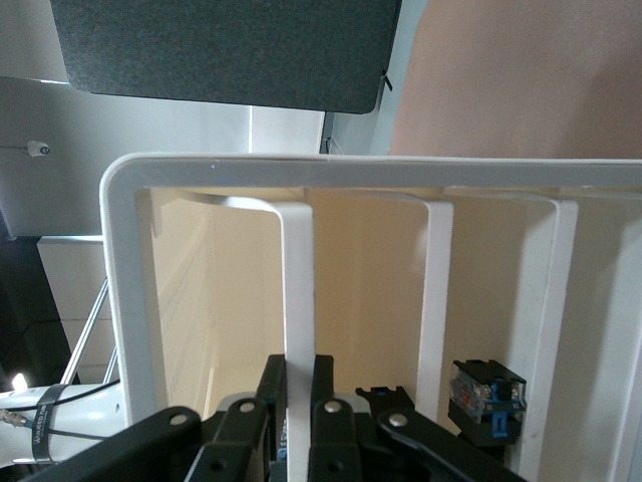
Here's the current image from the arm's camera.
### What is the true 3D distance from the point at (341, 369) to the point at (465, 73)? Reply in plain English.
From the point at (341, 369) to the point at (465, 73) it is 14.2 inches.

### Depth-wise, the point at (465, 73) or the point at (341, 369): which comes first? Reply in plain English.
Between the point at (341, 369) and the point at (465, 73), the nearer to the camera turns out to be the point at (341, 369).

### Camera distance of the point at (567, 354)? Reply in plain English.
Looking through the camera, the point at (567, 354) is about 10.1 inches away.

### How far back from the point at (477, 410) is the point at (554, 47) along the optical axis? Reply in plain English.
In this image, the point at (554, 47) is behind the point at (477, 410) by roughly 3.6 inches.

### Please estimate how far the point at (477, 410) lies from the point at (554, 47). Reply in plain English.
The distance of the point at (477, 410) from the point at (554, 47) is about 11.3 inches.

### The point at (332, 290) or the point at (290, 398): which one is farther away from the camera? Reply in plain English.
Between the point at (332, 290) and the point at (290, 398), the object deeper in the scene is the point at (332, 290).

### If you measured straight from the point at (290, 398) to the point at (332, 290) with a ruler, what would you get? Reply in plain English.
The distance from the point at (290, 398) to the point at (332, 290) is 3.7 inches.

